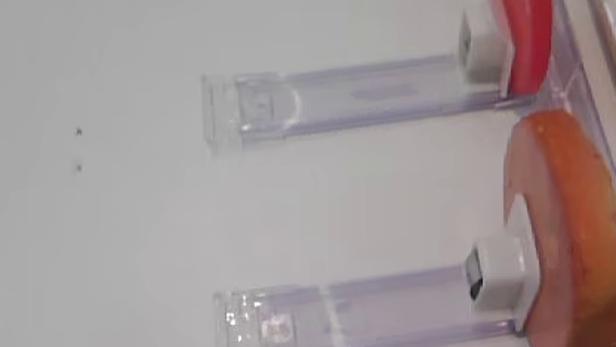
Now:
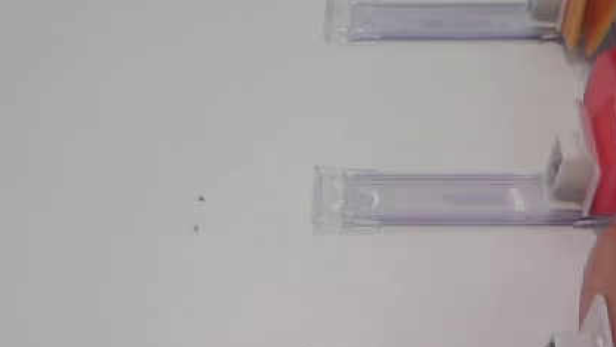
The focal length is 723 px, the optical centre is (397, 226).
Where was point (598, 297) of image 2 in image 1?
[519, 196]
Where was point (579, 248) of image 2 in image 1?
[500, 135]
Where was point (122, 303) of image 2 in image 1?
[6, 263]
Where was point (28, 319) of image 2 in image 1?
out of view
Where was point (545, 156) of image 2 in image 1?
[455, 33]
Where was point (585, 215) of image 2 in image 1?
[504, 96]
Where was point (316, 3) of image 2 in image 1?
out of view
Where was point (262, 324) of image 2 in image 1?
[167, 265]
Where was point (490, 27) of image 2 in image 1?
out of view
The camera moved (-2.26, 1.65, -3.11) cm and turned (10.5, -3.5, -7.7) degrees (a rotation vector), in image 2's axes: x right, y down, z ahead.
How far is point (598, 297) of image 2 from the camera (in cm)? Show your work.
In image 1: (519, 196)
Lens distortion: small
Corrected for the turn = (519, 196) rotated by (-10.5, 3.5, 7.7) degrees = (561, 349)
Shift in y = 349 - 297 = 52 px
Pixels from centre = 349 - 226 = 123 px
Depth = (focal length * move down - pixels from centre * move ahead) / shift = (723 * 1.65 - 123 * (-3.11)) / 52 = (1192.95 - (-382.53)) / 52 = 1575.48 / 52 = 30.3 cm
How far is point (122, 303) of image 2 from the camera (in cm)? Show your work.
In image 1: (6, 263)
Lens distortion: small
Corrected for the turn = (6, 263) rotated by (-10.5, 3.5, 7.7) degrees = (44, 345)
Shift in x = 44 - 122 = -78 px
Pixels from centre = 44 - 397 = -353 px
Depth = (focal length * move right - pixels from centre * move ahead) / shift = (723 * (-2.26) - (-353) * (-3.11)) / (-78) = (-1633.98 - 1097.83) / (-78) = -2731.81 / (-78) = 35.0 cm
